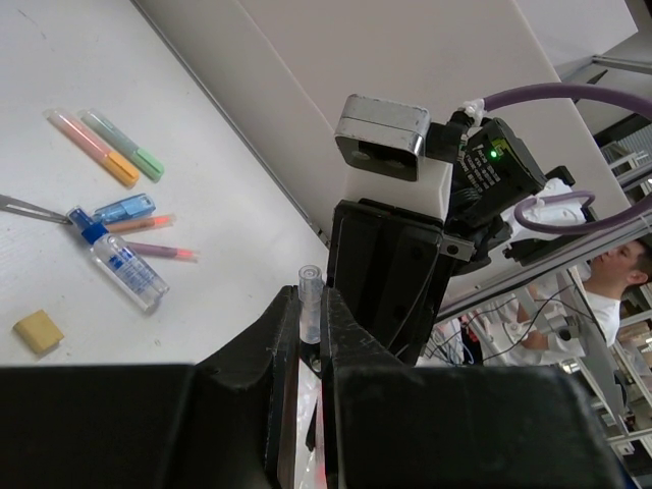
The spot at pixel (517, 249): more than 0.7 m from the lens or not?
no
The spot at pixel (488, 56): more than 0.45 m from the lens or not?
yes
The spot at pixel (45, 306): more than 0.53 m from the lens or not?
no
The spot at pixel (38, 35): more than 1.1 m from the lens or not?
no
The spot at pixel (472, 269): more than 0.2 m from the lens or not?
yes
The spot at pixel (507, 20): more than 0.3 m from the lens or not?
yes
